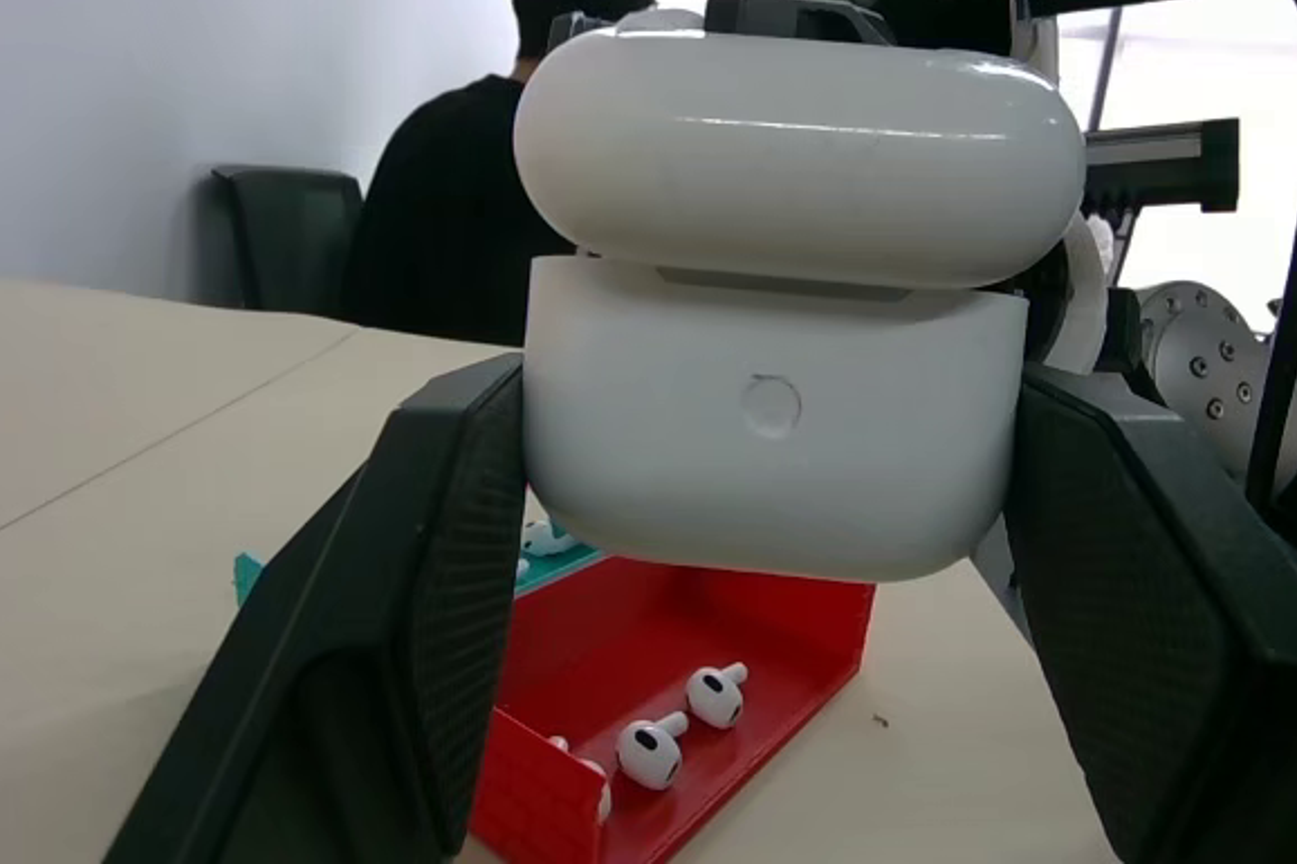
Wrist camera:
Width across the earbud located at (647, 750), please.
Answer:
17 mm.
